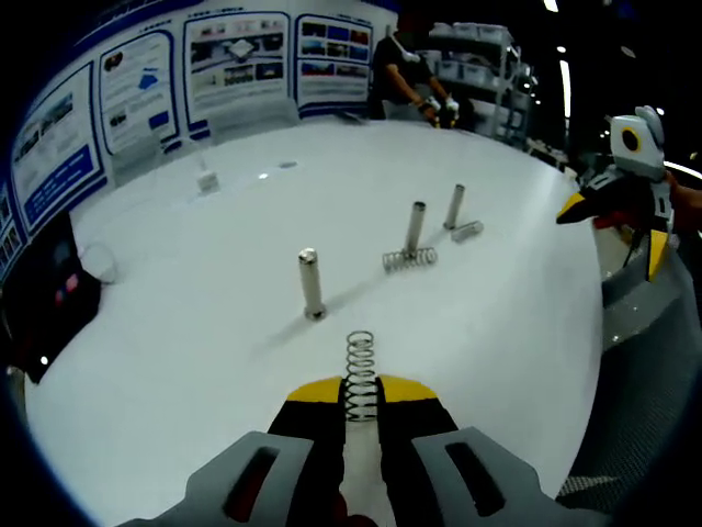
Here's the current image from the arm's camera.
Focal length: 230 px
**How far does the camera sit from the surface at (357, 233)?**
25.9 cm

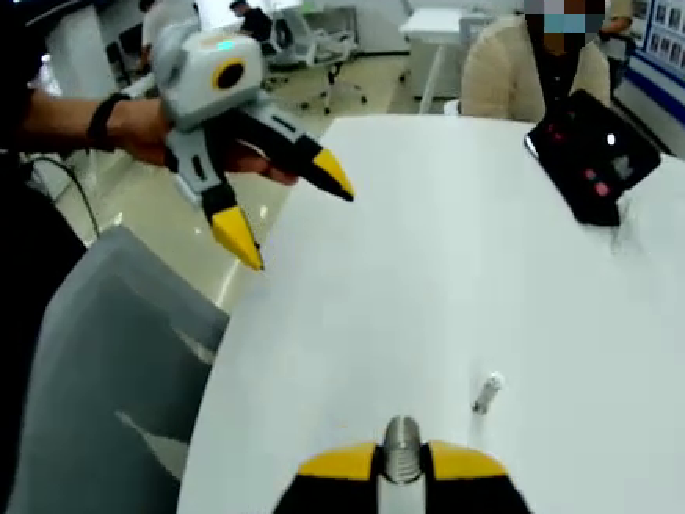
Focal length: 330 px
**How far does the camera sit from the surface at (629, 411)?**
18.2 cm

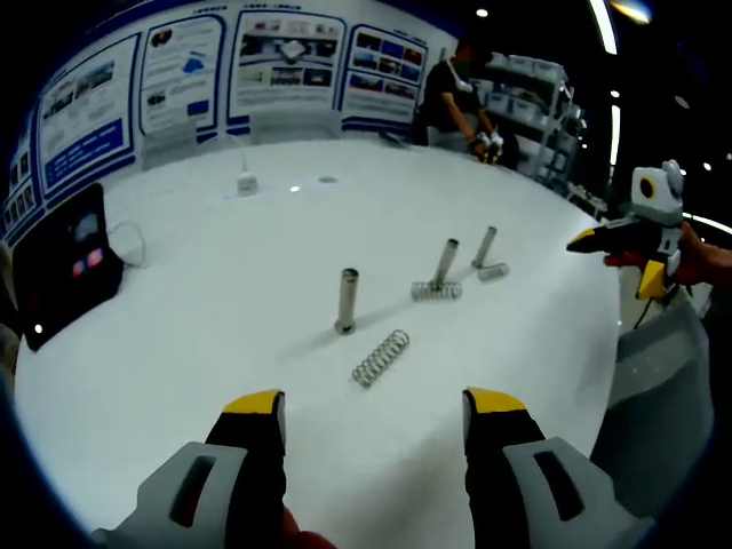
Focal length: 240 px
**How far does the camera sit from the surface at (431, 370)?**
17.7 cm

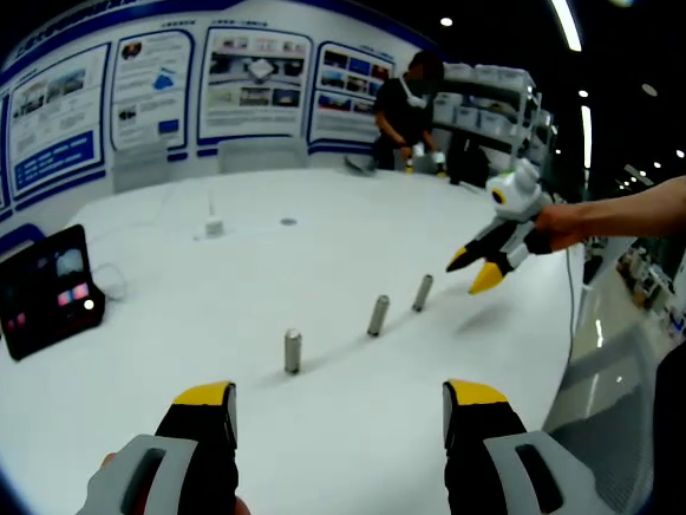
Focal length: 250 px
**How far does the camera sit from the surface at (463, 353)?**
28.2 cm

